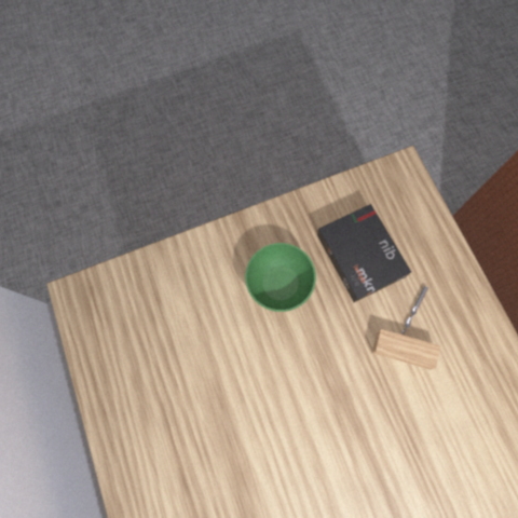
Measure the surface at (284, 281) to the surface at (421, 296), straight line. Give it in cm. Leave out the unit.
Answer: 20.0
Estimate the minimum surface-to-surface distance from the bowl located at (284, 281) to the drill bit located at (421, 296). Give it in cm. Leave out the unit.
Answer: 14.0
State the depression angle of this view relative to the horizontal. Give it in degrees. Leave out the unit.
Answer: 74
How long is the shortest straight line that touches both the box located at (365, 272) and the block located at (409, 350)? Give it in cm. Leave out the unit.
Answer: 5.1
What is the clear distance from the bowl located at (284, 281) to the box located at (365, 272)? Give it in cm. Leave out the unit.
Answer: 3.4
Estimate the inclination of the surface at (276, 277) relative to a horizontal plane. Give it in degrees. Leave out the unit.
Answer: 0
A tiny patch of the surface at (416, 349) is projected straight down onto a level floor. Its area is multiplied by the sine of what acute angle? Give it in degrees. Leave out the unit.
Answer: 90
